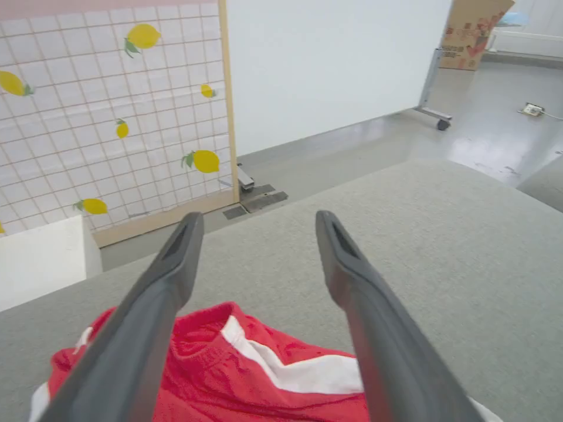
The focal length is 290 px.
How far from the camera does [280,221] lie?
0.432 m

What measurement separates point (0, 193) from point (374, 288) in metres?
0.845

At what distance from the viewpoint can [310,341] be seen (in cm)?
28.4

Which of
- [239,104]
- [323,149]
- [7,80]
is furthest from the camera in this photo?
[323,149]

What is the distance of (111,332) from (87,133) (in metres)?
0.732

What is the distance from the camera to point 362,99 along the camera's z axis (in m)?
1.326

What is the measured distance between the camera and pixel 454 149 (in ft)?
4.524

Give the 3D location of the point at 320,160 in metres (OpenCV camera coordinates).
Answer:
(0.167, -0.224, 1.281)

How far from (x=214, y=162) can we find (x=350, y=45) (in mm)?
731

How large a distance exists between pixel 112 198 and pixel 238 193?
1.329 ft

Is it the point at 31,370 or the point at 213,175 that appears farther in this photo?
the point at 213,175

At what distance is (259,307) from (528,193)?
0.671 m

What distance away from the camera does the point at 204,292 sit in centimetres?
32.3

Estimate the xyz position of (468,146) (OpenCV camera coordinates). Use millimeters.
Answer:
(859, -299, 1393)

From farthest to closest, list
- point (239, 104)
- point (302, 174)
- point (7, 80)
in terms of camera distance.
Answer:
point (302, 174), point (239, 104), point (7, 80)

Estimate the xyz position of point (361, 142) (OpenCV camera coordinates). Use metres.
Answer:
(0.382, -0.337, 1.425)

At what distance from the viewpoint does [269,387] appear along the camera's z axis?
0.226 metres

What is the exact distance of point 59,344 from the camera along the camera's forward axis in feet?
0.861

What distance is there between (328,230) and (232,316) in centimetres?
19.1

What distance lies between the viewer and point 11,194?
59.4 centimetres

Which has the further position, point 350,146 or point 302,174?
point 350,146

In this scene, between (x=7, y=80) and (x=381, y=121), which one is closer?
(x=7, y=80)

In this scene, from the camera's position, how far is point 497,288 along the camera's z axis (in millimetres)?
350
